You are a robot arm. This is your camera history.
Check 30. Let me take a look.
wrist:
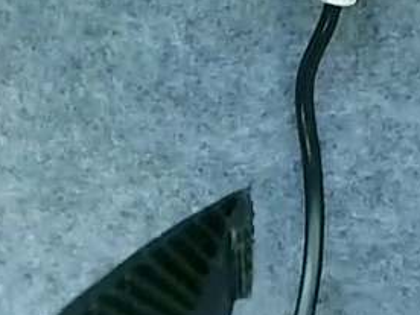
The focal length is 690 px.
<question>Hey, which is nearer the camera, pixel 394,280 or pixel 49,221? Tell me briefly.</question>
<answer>That's pixel 394,280.</answer>
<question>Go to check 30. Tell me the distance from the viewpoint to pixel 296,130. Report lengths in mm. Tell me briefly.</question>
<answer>About 202 millimetres.</answer>
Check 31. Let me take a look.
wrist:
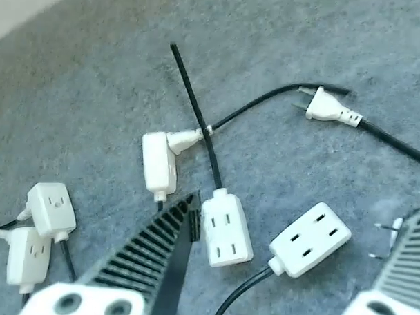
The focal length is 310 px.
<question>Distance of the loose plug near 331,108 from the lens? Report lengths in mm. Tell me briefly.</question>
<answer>About 260 millimetres.</answer>
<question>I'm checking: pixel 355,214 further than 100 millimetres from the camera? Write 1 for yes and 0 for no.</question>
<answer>1</answer>
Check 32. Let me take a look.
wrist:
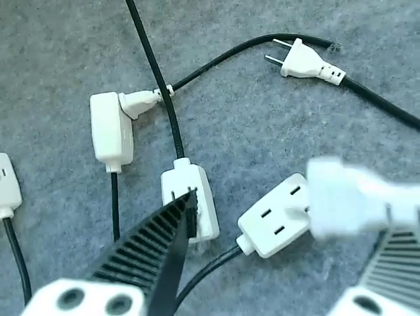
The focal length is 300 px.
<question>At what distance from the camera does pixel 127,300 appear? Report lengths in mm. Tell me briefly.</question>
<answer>The depth is 76 millimetres.</answer>
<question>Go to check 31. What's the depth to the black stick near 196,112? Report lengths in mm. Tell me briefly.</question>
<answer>Looks like 303 millimetres.</answer>
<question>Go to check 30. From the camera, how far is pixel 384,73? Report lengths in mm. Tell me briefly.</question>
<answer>Roughly 186 millimetres from the viewpoint.</answer>
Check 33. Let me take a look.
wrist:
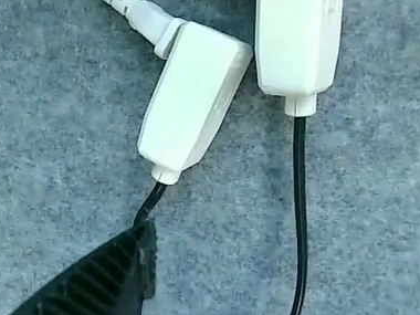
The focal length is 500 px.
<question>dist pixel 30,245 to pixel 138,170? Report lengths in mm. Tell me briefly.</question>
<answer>65 millimetres</answer>
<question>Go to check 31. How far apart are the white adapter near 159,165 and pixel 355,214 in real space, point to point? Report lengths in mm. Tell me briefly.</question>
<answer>roughly 162 millimetres</answer>
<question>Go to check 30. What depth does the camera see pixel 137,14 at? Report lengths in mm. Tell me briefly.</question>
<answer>About 219 millimetres from the camera.</answer>
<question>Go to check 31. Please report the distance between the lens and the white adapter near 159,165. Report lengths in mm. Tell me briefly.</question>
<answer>Maybe 275 millimetres.</answer>
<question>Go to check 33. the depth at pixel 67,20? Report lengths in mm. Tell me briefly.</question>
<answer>Its depth is about 214 millimetres.</answer>
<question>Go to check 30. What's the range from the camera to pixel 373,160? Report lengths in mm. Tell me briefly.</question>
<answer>I'd estimate 193 millimetres.</answer>
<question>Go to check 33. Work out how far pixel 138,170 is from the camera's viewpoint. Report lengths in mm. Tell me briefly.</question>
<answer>Depth: 215 millimetres.</answer>
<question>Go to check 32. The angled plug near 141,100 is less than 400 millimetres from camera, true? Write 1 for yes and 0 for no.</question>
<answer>1</answer>
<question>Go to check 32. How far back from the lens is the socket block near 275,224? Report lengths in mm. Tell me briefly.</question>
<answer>That's 180 millimetres.</answer>
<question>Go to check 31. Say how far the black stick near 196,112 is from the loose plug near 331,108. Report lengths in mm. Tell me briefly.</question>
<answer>Around 122 millimetres, point to point.</answer>
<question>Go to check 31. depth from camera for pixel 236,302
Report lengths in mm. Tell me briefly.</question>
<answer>241 millimetres, roughly.</answer>
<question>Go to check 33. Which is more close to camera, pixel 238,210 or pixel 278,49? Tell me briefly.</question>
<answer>pixel 278,49</answer>
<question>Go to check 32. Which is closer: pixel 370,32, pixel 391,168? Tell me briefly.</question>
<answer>Pixel 391,168 is closer.</answer>
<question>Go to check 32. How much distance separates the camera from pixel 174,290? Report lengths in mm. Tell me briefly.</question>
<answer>Estimated at 103 millimetres.</answer>
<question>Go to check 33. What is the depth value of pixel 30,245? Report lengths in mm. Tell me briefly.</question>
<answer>I'd say 227 millimetres.</answer>
